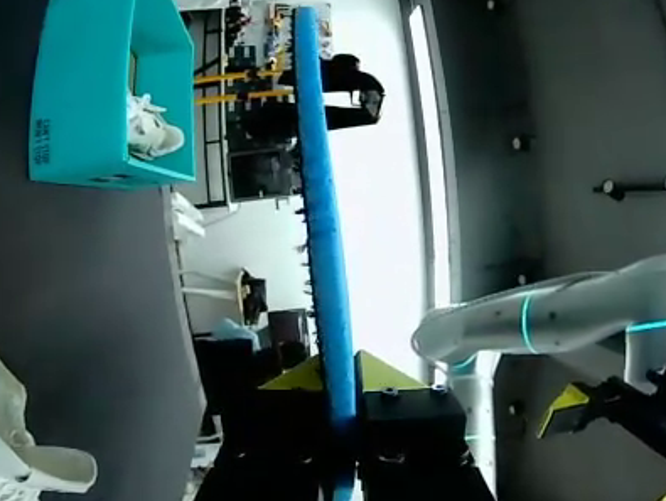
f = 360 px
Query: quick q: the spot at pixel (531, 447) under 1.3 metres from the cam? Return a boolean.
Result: false
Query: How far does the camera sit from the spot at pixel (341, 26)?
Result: 3.04 metres, roughly.
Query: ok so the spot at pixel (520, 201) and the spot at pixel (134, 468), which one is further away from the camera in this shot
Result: That's the spot at pixel (520, 201).
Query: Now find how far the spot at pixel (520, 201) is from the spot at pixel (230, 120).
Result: Around 2.73 metres, point to point.
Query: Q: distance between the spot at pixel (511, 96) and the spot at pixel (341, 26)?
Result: Looks like 1.84 metres.
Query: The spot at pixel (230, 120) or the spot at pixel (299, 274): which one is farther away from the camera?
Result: The spot at pixel (299, 274) sits farther back.
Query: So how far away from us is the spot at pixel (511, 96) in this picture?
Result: The camera is 2.91 metres from the spot at pixel (511, 96).
